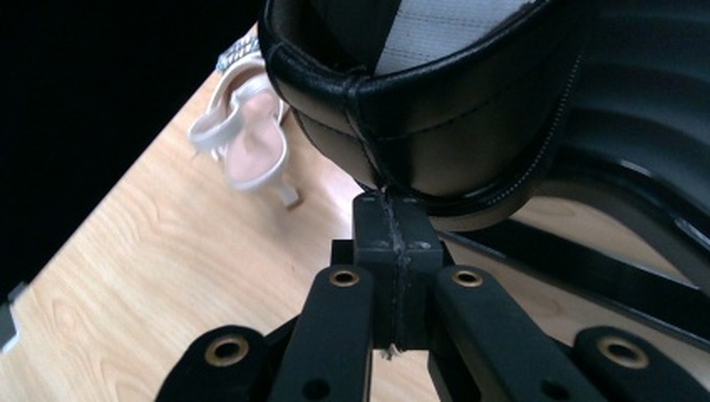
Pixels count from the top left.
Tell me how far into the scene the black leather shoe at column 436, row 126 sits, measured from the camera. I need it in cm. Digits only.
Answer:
8.5
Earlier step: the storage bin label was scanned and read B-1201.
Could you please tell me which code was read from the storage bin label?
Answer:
It was B-1201.
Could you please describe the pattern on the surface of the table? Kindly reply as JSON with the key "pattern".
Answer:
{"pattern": "wood grain"}
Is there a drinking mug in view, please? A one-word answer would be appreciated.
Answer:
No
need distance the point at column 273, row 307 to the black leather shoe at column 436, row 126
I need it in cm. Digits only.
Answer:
23.0
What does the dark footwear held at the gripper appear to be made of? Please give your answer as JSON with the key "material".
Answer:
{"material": "leather or imitation leather"}
